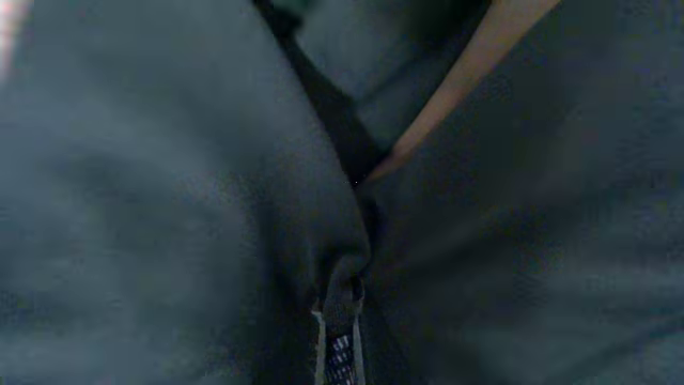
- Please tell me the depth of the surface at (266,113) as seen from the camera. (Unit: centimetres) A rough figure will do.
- 12 centimetres
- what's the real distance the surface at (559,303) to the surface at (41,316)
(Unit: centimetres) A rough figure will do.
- 18 centimetres
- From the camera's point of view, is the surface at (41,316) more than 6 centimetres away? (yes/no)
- Yes
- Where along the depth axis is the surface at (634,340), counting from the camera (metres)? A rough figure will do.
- 0.12 metres
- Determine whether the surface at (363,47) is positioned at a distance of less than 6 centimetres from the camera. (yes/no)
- No
